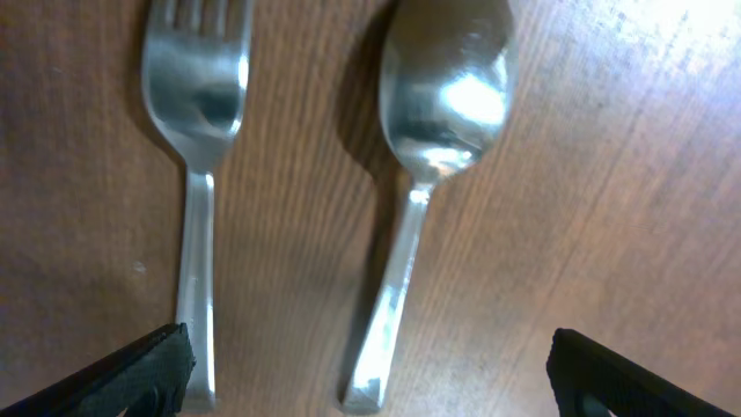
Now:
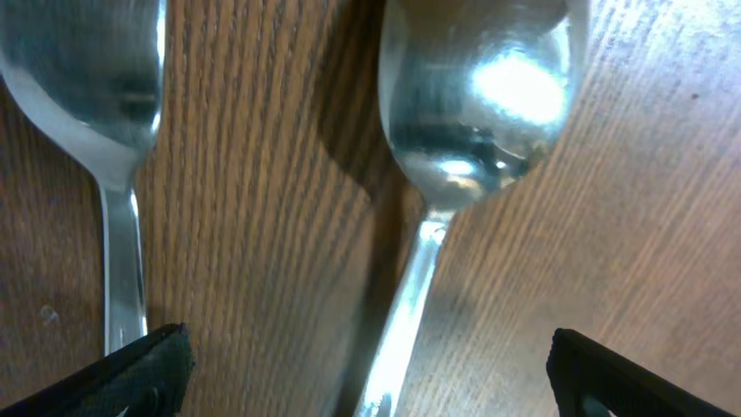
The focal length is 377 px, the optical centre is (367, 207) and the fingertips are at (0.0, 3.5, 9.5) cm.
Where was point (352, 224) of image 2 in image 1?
[360, 199]
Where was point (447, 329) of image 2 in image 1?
[432, 279]
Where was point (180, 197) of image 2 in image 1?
[239, 180]
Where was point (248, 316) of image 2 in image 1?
[283, 269]
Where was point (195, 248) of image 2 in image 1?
[247, 218]
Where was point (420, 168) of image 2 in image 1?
[409, 155]
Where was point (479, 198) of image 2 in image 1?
[451, 177]
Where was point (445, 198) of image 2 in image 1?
[426, 177]
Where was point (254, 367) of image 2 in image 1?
[285, 313]
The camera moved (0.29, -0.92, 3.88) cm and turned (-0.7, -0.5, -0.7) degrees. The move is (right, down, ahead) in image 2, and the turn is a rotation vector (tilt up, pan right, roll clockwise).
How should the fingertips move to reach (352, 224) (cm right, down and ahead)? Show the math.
Match in image 1: (360, 199)
Lens distortion: small
Without the rotation = (360, 199) rotated by (0.7, 0.5, 0.7) degrees = (363, 194)
Parallax in y = 194 - 224 = -30 px
Pixels from centre = 194 - 207 = -13 px
Depth = (focal length * move down - pixels from centre * move ahead) / parallax = (377 * (-0.92) - (-13) * 3.88) / (-30) = (-346.84 - (-50.44)) / (-30) = -296.4 / (-30) = 9.9 cm
Right of the camera = (x - centre x) * depth / focal length = (352 - 367) * 9.9 / 377 = -0.4 cm
Down from the camera = (y - centre y) * depth / focal length = (224 - 207) * 9.9 / 377 = 0.4 cm
Offset = (right, down, depth) - fingertips = (-0.4, 0.4, 9.9) - (0.0, 3.5, 9.5) = (-0.4, -3.1, 0.4) cm
Between the fingers? no
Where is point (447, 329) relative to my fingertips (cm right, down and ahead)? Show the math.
Match in image 1: (432, 279)
Lens distortion: small
Without the rotation = (432, 279) rotated by (0.7, 0.5, 0.7) degrees = (434, 275)
Parallax in y = 275 - 329 = -54 px
Pixels from centre = 275 - 207 = 68 px
Depth = (focal length * move down - pixels from centre * move ahead) / parallax = (377 * (-0.92) - 68 * 3.88) / (-54) = (-346.84 - 263.84) / (-54) = -610.68 / (-54) = 11.3 cm
Right of the camera = (x - centre x) * depth / focal length = (447 - 367) * 11.3 / 377 = 2.4 cm
Down from the camera = (y - centre y) * depth / focal length = (329 - 207) * 11.3 / 377 = 3.7 cm
Offset = (right, down, depth) - fingertips = (2.4, 3.7, 11.3) - (0.0, 3.5, 9.5) = (2.4, 0.2, 1.8) cm
Between the fingers? no
